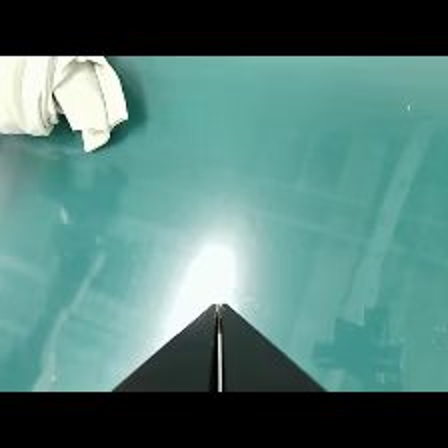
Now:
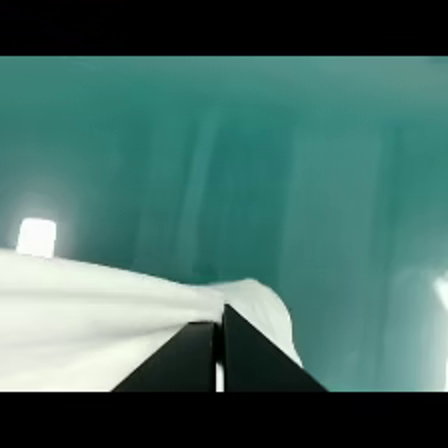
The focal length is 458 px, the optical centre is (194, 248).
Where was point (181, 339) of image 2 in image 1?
on the gripper
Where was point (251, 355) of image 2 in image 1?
on the gripper
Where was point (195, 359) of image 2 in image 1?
on the gripper
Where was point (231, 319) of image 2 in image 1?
on the gripper
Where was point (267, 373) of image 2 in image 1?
on the gripper
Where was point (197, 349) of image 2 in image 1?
on the gripper
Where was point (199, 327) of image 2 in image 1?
on the gripper
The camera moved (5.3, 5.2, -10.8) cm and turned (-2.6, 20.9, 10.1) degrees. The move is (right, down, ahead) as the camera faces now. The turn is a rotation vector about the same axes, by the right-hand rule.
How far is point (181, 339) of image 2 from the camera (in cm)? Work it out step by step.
Same point in image 1: it moves with the camera, so can't triangulate
Estimated depth ~ 13.3 cm
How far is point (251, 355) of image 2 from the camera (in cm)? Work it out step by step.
Same point in image 1: it moves with the camera, so can't triangulate
Estimated depth ~ 12.5 cm
